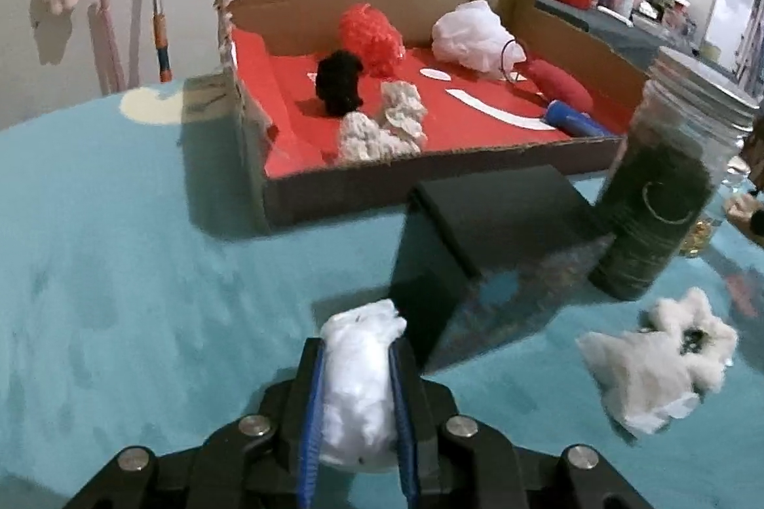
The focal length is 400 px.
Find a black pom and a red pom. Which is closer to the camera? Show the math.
Black pom: at (339, 71), depth ≈ 26.4 cm
Red pom: at (367, 35), depth ≈ 31.3 cm
Depths: 26.4 < 31.3
Answer: black pom
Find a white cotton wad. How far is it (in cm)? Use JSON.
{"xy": [356, 384], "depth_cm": 10.6}
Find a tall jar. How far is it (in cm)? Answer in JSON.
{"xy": [691, 120], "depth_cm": 11.7}
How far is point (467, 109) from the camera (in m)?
0.31
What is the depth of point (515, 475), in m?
0.06
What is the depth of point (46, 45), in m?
0.84
